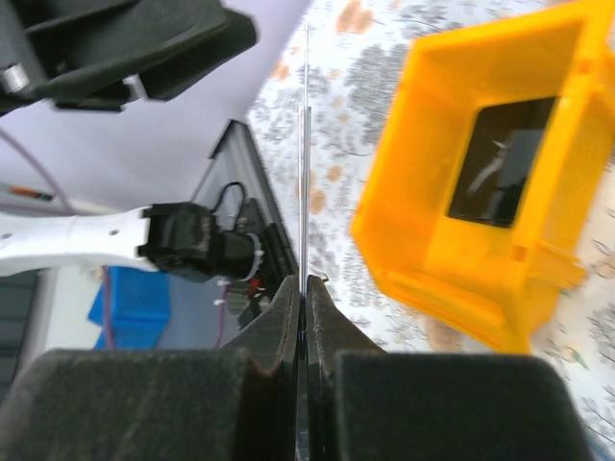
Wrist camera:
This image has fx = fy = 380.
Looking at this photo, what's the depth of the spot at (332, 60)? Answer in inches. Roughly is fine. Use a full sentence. In this image, the depth of the spot at (332, 60) is roughly 19 in.
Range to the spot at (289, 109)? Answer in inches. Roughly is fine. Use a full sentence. The spot at (289, 109) lies at roughly 21 in from the camera.
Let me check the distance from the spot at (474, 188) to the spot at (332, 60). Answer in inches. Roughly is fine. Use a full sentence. The direct distance between the spot at (474, 188) and the spot at (332, 60) works out to 12 in.
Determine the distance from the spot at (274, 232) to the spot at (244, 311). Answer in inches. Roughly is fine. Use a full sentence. Going straight from the spot at (274, 232) to the spot at (244, 311) covers 5 in.
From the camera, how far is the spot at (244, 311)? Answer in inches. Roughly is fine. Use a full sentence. The depth at the spot at (244, 311) is 21 in.
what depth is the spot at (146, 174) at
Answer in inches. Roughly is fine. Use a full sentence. The distance from the camera to the spot at (146, 174) is 29 in.
